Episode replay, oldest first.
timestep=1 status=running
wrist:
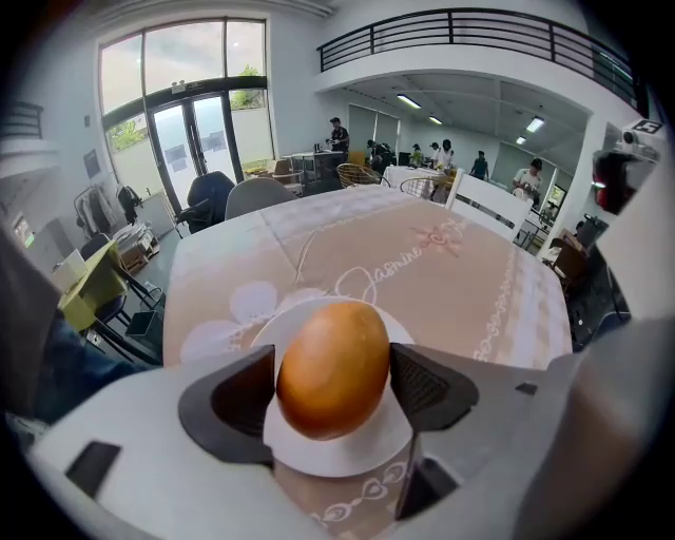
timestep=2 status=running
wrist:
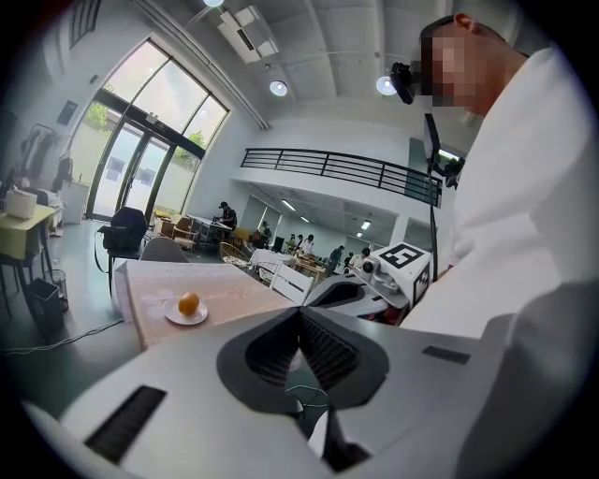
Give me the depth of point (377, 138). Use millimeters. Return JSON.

{"answer_mm": 3130}

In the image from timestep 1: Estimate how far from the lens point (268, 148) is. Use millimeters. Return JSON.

{"answer_mm": 3210}

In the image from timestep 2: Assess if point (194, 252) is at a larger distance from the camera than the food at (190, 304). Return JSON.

{"answer": true}

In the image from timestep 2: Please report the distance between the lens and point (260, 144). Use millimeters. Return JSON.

{"answer_mm": 4387}

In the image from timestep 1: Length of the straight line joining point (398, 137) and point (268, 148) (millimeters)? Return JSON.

{"answer_mm": 3814}

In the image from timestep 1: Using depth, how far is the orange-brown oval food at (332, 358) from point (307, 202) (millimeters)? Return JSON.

{"answer_mm": 437}

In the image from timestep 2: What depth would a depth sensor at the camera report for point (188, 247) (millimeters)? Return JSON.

{"answer_mm": 2905}

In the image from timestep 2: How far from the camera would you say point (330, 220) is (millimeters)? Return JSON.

{"answer_mm": 5551}

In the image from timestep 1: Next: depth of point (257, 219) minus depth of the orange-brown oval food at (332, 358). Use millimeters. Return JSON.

{"answer_mm": 293}

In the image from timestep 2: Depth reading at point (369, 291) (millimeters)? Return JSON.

{"answer_mm": 179}

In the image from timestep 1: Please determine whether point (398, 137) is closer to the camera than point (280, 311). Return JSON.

{"answer": false}

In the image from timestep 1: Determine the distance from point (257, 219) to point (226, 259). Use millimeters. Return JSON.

{"answer_mm": 157}

